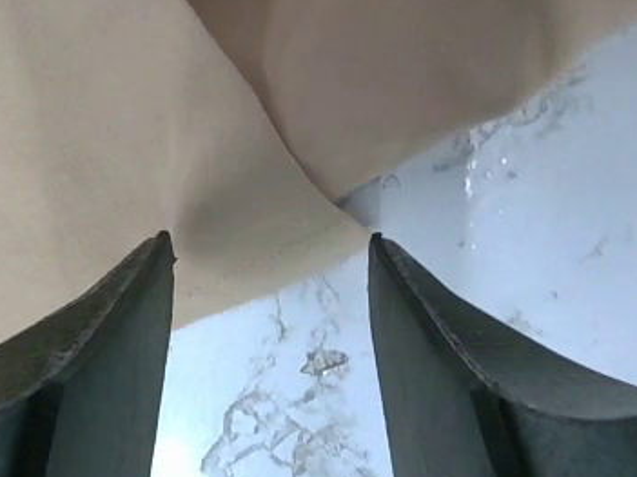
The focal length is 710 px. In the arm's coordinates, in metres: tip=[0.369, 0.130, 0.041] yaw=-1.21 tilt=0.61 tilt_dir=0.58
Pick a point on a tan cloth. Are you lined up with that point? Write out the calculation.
Tan cloth: pixel (245, 209)
Spot straight below the gripper: (282, 220)
Gap right in the image ≈ -0.008 m
Gap up in the image ≈ 0.003 m
Image right, in the arm's axes = (cos(yaw), sin(yaw)) = (cos(-1.21), sin(-1.21)) = (0.353, -0.936)
Image up, in the arm's axes = (-sin(yaw), cos(yaw)) = (0.936, 0.353)
Move = gap right × image right + gap up × image up = -0.008 × (0.353, -0.936) + 0.003 × (0.936, 0.353) = (0.000, 0.009) m
Target = tip + move = (0.369, 0.130) + (0.000, 0.009) = (0.369, 0.139) m
Length of the move = √(0.000² + 0.009²) = 0.009 m
Lined up (within 0.02 m)? 0.009 < 0.02, so yes
